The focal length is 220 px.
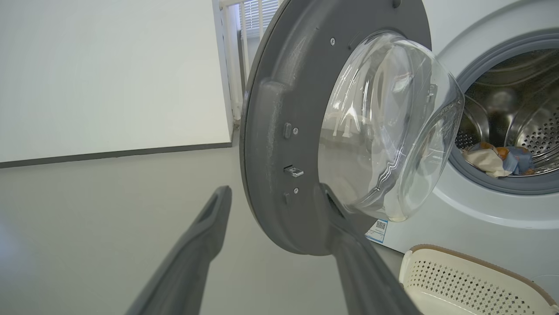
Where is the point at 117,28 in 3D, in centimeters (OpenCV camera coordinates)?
(-86.9, -69.0, 107.7)

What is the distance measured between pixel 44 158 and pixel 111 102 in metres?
0.599

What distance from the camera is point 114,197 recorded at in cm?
95.5

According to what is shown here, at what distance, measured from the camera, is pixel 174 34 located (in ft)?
3.816

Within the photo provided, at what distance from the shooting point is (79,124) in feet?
4.047

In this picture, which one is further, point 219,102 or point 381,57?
point 219,102

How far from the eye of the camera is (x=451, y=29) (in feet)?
1.292

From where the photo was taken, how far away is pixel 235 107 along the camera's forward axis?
1626 mm

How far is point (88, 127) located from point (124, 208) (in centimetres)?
74.9

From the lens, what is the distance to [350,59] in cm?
24.0

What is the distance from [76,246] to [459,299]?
1138 millimetres

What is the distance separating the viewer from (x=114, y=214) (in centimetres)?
85.2

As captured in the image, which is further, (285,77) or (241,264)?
(241,264)

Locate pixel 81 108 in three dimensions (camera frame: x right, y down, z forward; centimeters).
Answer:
(-117.4, -28.7, 120.2)

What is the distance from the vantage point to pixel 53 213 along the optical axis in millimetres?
845

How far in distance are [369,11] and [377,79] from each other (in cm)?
7.9

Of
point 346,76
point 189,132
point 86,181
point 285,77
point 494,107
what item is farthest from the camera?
point 189,132

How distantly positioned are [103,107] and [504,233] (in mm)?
1803

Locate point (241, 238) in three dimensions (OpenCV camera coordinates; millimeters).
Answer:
(-131, 279, 742)

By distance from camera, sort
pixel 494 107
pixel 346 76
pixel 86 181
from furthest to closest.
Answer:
pixel 86 181 → pixel 494 107 → pixel 346 76

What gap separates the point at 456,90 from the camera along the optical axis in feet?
0.976

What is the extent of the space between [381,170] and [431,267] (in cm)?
45.7

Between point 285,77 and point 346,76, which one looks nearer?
point 285,77
